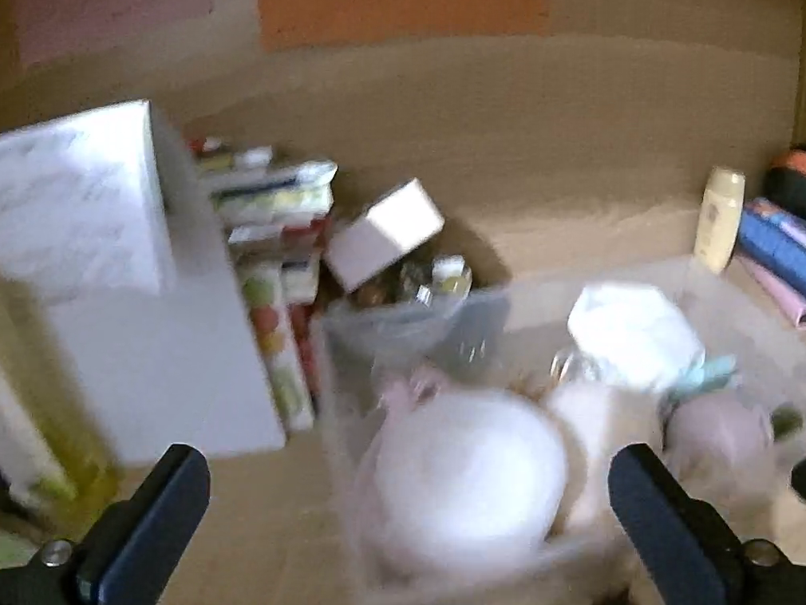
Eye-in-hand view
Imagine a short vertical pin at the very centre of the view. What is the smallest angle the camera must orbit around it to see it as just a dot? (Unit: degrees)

57°

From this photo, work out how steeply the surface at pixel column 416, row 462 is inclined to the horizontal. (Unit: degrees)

10°

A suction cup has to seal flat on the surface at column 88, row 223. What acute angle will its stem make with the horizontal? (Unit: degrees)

1°

